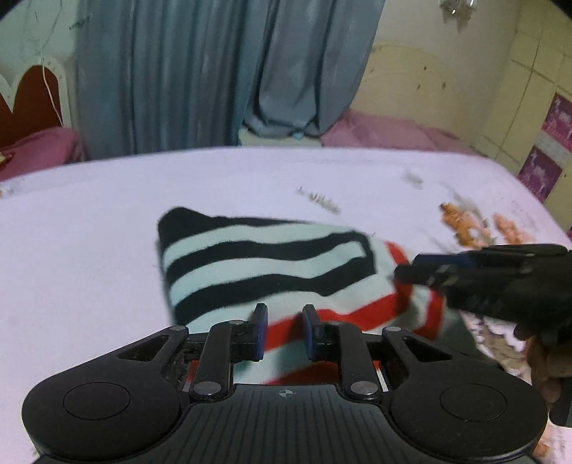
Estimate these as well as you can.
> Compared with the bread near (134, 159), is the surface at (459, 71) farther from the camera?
I can't find the bread in this picture.
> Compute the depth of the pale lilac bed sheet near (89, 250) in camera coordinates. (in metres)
about 0.207 m
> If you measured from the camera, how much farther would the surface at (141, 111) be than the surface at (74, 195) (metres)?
about 0.802 m
